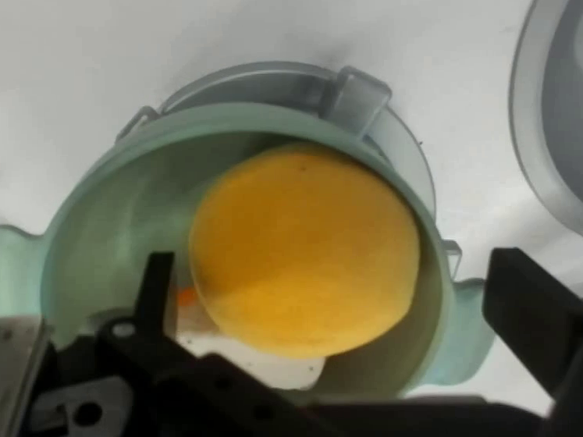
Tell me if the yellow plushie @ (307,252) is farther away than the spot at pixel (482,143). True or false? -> False.
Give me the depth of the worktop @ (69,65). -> Around 20.1 centimetres.
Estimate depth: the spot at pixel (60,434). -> Around 10.0 centimetres.
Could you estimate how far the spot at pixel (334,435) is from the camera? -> Around 7.9 centimetres.
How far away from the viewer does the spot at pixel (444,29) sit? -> Around 21.3 centimetres.
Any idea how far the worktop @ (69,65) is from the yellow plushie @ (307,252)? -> Around 11.8 centimetres.
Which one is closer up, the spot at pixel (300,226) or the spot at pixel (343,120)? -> The spot at pixel (300,226).
